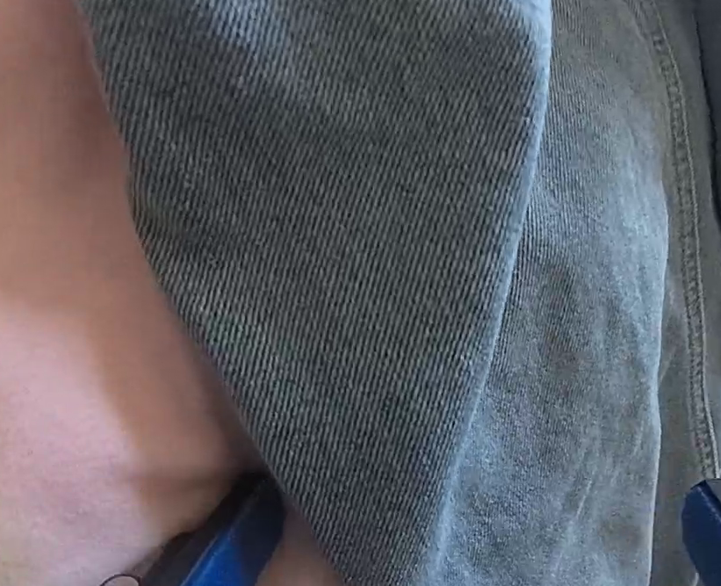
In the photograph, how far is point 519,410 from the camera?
0.400 feet

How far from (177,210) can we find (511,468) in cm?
9.7

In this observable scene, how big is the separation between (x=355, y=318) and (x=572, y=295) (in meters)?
0.064

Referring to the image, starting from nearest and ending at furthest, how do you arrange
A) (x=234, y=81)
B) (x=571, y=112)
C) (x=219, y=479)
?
1. (x=234, y=81)
2. (x=219, y=479)
3. (x=571, y=112)

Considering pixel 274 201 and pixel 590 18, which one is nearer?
pixel 274 201

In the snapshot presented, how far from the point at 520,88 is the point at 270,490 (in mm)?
87

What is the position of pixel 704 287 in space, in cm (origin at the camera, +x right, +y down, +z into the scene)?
(12.7, -0.4, 17.2)

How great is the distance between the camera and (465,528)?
118 millimetres

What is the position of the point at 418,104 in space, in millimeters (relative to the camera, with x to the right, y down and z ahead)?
(8, -29, 79)

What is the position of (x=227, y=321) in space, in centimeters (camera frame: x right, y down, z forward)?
(-2.1, 0.4, 8.1)

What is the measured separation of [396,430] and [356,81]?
5.7cm

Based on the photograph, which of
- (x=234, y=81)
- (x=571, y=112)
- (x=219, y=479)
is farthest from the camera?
(x=571, y=112)

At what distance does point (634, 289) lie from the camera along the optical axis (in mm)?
135

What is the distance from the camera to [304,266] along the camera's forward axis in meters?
0.081

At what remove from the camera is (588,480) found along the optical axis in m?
0.142

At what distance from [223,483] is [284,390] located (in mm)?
26

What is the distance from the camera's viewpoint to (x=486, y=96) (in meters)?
0.081

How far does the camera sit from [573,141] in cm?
11.8

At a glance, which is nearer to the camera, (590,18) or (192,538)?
(192,538)

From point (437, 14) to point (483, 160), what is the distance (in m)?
0.025

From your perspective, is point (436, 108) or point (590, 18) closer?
point (436, 108)

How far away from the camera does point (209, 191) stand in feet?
0.248

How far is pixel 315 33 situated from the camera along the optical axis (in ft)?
0.236
